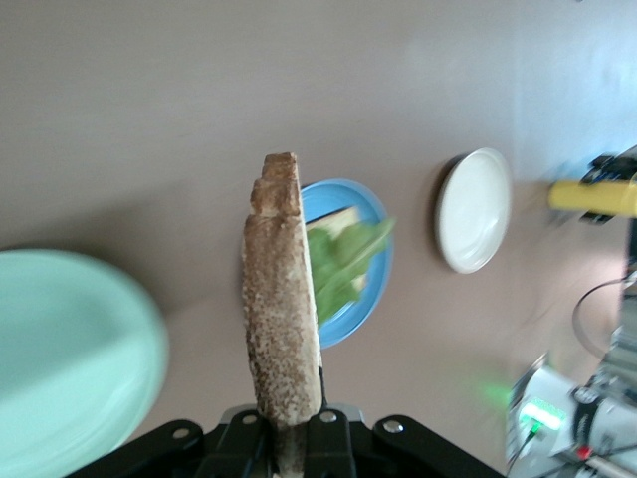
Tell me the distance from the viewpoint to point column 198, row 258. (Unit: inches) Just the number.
15
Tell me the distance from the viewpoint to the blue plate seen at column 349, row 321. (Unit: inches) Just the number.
20
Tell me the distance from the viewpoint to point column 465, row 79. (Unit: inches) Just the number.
24
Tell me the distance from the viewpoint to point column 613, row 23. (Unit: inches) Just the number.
37
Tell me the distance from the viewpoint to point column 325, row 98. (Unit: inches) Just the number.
17
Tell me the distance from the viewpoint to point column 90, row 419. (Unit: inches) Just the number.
13
